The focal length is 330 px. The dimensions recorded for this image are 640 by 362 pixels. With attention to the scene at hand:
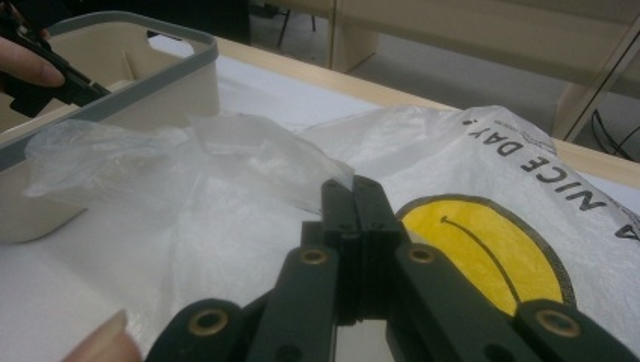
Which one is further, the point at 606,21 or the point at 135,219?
the point at 606,21

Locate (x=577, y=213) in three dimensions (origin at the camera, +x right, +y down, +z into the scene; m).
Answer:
(0.153, 0.019, 0.193)

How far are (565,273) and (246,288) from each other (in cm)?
20.3

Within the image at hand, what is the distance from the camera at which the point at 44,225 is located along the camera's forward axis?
0.26m

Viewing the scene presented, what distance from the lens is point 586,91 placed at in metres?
1.35

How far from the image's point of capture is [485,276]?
0.633 feet

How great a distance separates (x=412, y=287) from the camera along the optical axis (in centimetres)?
6.2

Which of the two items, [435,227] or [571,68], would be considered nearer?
[435,227]

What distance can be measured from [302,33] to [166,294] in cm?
244.7

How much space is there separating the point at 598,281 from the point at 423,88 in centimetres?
196.7

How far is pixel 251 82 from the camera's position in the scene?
478mm

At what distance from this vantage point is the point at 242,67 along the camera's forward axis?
1.675ft

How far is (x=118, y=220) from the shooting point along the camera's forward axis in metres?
0.29

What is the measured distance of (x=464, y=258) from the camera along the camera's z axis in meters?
0.20

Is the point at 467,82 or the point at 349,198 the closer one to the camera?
the point at 349,198

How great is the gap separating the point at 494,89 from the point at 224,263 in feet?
7.21

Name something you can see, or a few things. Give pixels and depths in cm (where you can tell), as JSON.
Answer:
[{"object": "grey-rimmed bin", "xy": [151, 83], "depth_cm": 29.4}, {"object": "clear plastic bag", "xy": [261, 159]}]

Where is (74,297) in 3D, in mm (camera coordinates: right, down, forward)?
(-176, 84, 234)
